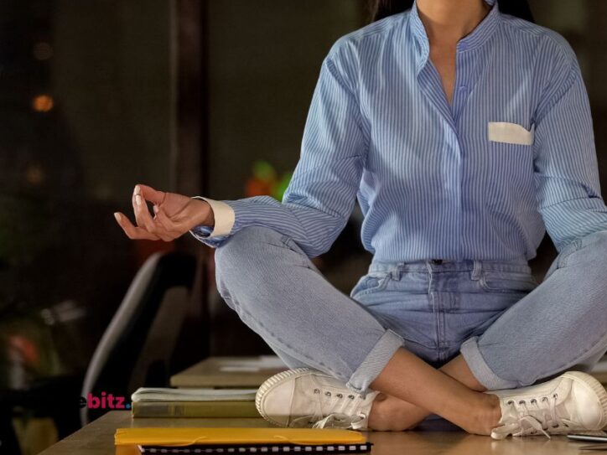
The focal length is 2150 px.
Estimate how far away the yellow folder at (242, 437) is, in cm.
251.4
